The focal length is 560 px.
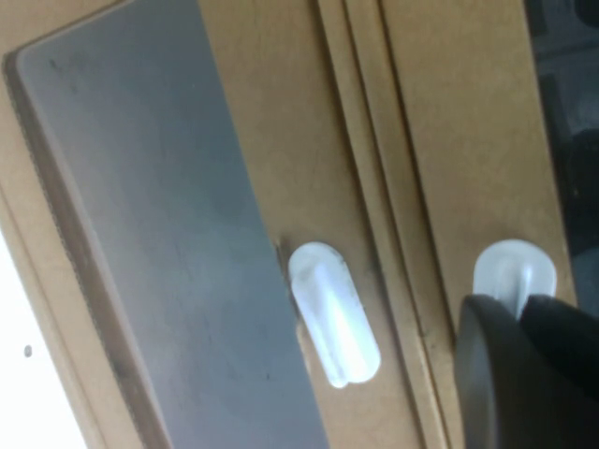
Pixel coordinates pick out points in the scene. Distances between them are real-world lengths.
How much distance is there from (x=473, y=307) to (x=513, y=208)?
22mm

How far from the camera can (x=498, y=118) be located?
112 millimetres

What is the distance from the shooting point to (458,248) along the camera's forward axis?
12.1 centimetres

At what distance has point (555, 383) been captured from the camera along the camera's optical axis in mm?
80

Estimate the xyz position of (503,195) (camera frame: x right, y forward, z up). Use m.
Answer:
(0.043, 0.116, 0.007)

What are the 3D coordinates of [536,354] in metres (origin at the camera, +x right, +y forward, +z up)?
(0.038, 0.089, -0.019)

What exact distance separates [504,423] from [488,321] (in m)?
0.03

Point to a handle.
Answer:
[510,266]

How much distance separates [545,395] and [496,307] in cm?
3.1

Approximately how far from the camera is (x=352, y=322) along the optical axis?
0.13 meters

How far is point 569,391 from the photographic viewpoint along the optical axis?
0.08 m

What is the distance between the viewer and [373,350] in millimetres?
136

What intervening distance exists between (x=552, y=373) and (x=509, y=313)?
2.1 cm

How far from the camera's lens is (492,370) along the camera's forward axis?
0.290ft

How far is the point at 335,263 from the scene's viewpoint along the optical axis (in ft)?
0.43
